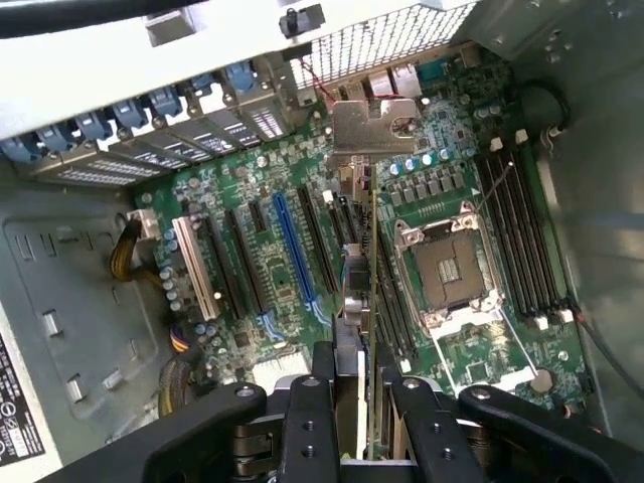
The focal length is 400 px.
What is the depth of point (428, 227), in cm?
31.9
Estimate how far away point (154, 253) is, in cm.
33.2
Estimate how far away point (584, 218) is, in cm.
28.2
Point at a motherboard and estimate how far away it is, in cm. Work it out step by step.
Position in the image: (260, 221)
Edge pixels: (173, 321), (550, 222)
Size in the image = √((550 − 173)² + (321 − 222)²) = 390 px
Actual size ≈ 31.9 cm
Depth = focal length × actual size / size in the image = 400 × 31.9 / 390 = 32.7 cm
